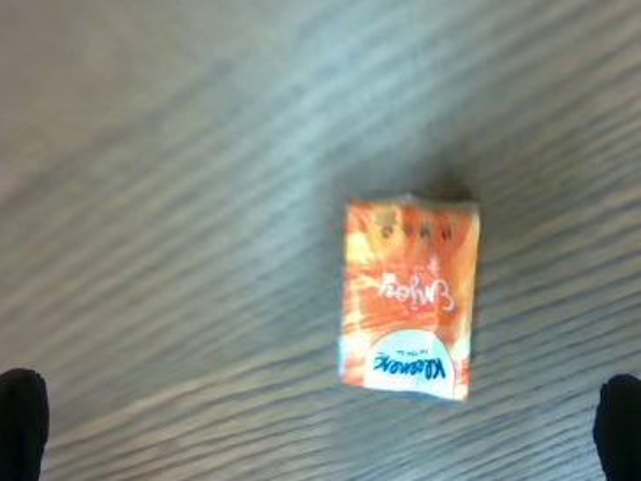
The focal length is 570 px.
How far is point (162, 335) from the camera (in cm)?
26.4
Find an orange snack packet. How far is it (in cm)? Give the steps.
Location: (411, 242)
Opposite edges: (401, 390), (414, 200)
Apparent size = √((414 - 401)² + (390 - 200)²) = 190 px
Real size ≈ 7.4 cm
Distance from the camera = focal length · real size / apparent size = 570 · 7.4 / 190 = 22.2 cm
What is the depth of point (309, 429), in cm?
25.9
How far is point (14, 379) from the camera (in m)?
0.09
